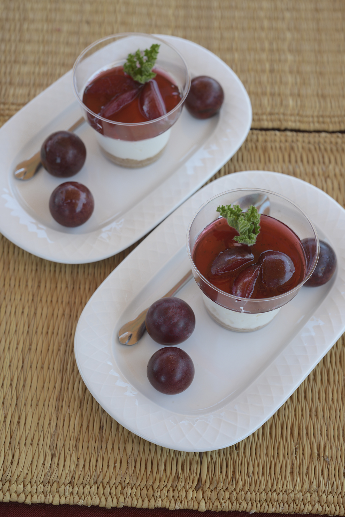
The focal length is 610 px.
- 2 inches wide hole, the clear plastic cup located at (249, 306) pass or not
Options: No | Yes
- No
- Pick the nearer of the metal spoon located at (139, 321) and the transparent cup rim located at (253, 298).
Options: the transparent cup rim | the metal spoon
- the transparent cup rim
- The curly parsley sprig located at (242, 222) less wide than 0.6 inches?
Options: Yes | No
- No
